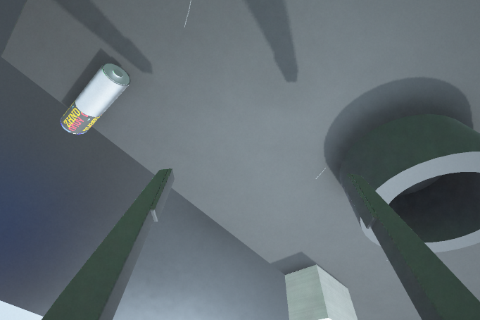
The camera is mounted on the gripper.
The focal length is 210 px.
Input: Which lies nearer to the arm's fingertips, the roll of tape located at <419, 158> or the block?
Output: The roll of tape.
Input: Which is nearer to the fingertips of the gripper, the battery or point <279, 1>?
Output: Point <279, 1>.
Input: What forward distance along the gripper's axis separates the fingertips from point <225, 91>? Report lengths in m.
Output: 0.069 m.
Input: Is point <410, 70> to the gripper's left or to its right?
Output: Right.
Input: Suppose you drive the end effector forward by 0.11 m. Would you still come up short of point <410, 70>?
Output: Nope.
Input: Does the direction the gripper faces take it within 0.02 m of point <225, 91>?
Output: Nope.
